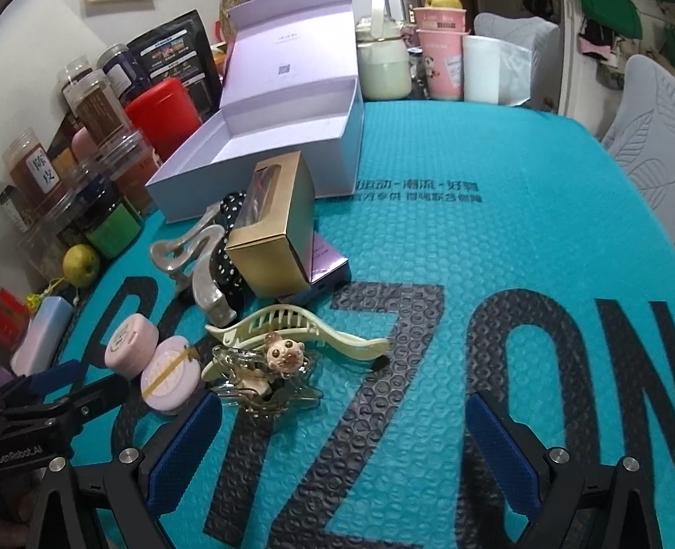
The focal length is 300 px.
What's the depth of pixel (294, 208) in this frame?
approximately 16.7 centimeters
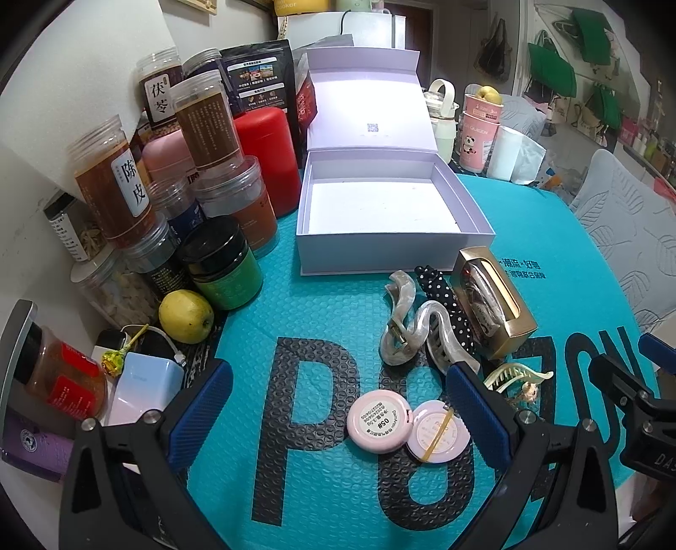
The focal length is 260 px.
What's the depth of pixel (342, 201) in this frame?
approximately 37.9 centimeters
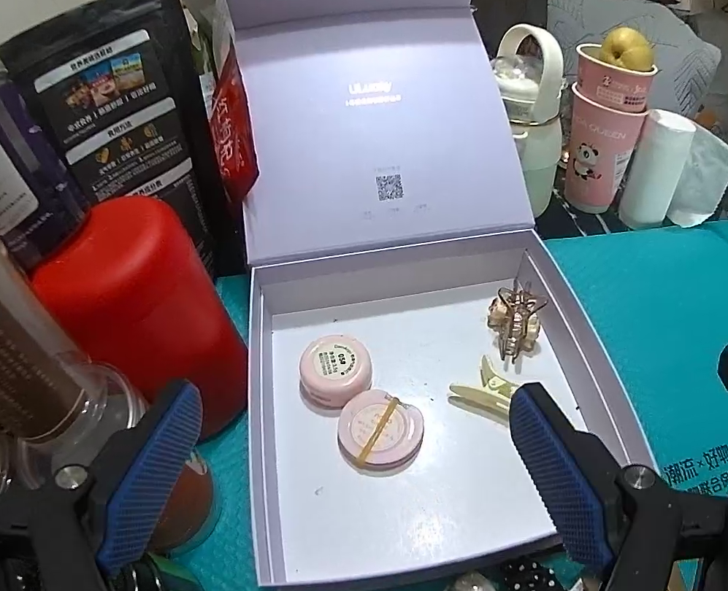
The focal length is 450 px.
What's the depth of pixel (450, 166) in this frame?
approximately 33.5 centimeters
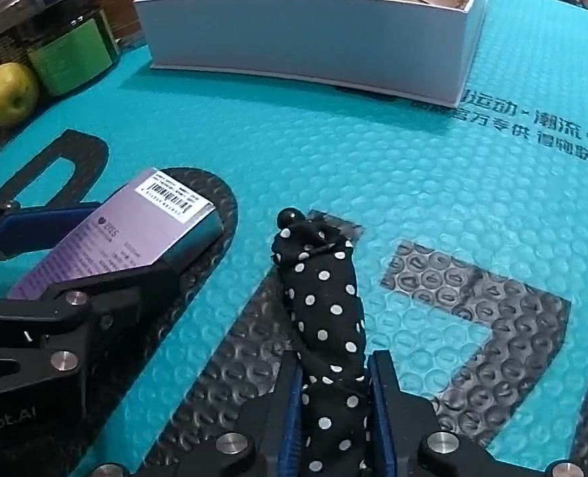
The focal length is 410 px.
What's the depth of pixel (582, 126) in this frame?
approximately 18.6 centimeters
